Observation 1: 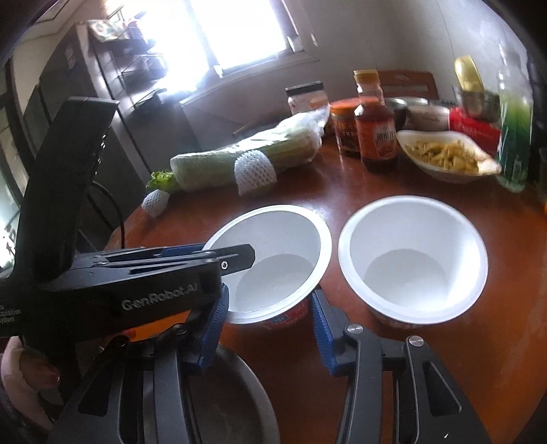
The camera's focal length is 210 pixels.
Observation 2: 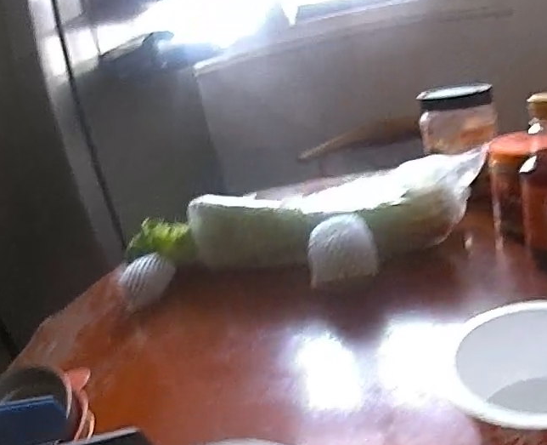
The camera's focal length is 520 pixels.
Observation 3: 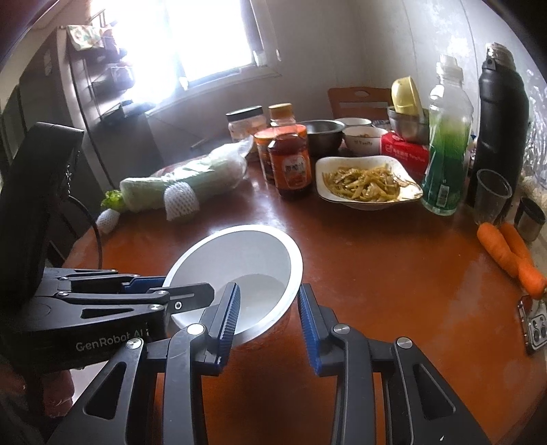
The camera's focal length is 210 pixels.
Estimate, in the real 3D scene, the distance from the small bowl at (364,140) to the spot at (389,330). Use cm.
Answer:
Approx. 37.2cm.
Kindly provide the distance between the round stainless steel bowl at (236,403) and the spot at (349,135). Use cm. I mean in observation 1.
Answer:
Approx. 38.4cm.
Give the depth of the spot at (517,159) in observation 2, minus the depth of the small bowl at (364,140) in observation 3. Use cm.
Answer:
7.4cm.
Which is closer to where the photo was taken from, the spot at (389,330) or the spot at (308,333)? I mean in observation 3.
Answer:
The spot at (308,333).
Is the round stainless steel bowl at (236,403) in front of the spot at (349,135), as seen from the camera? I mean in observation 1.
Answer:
Yes.
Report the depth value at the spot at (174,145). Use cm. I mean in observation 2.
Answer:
Approx. 140.1cm.
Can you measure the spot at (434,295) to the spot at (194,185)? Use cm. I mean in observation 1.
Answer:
Approx. 41.8cm.
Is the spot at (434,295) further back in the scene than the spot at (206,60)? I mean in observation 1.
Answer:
No.
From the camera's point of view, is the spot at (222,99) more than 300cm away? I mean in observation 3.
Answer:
No.
